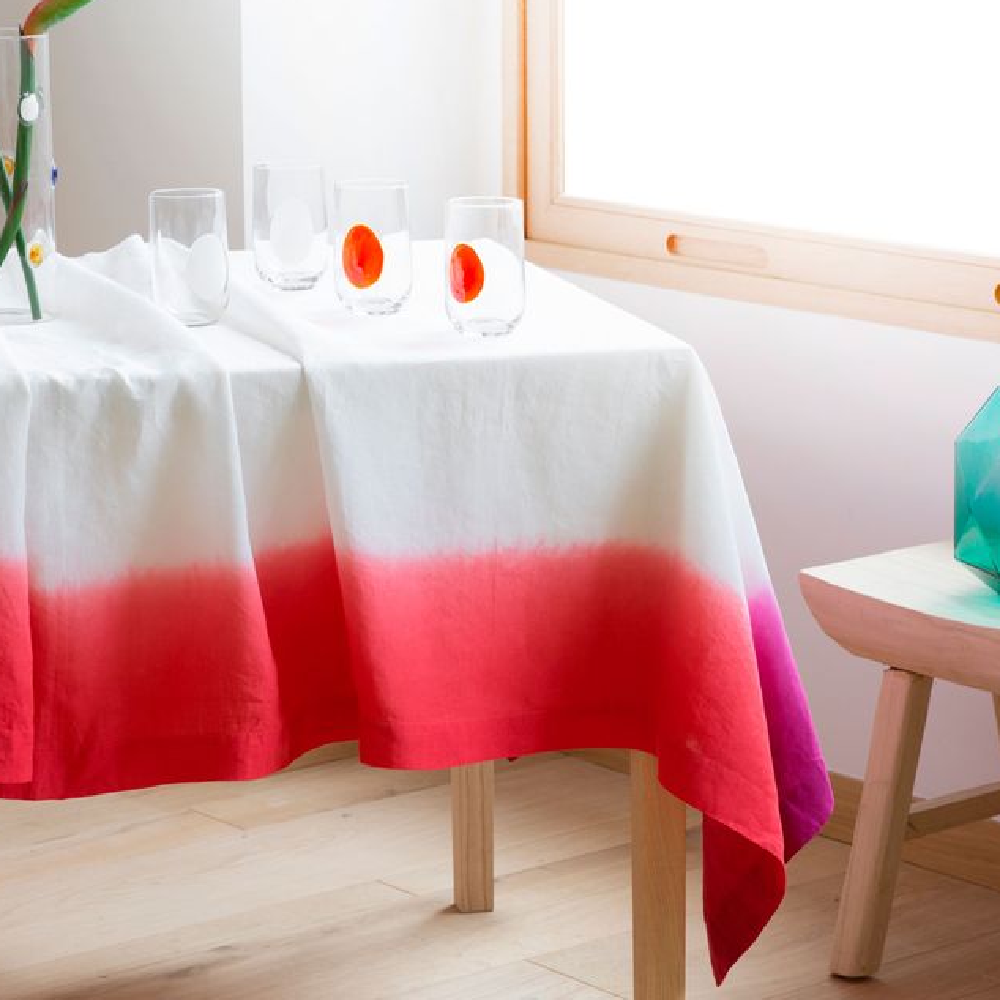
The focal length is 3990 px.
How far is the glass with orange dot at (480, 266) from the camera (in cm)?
350.7
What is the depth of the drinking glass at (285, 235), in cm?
368.1
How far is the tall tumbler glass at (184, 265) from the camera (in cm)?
352.2
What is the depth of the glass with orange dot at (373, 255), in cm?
360.6
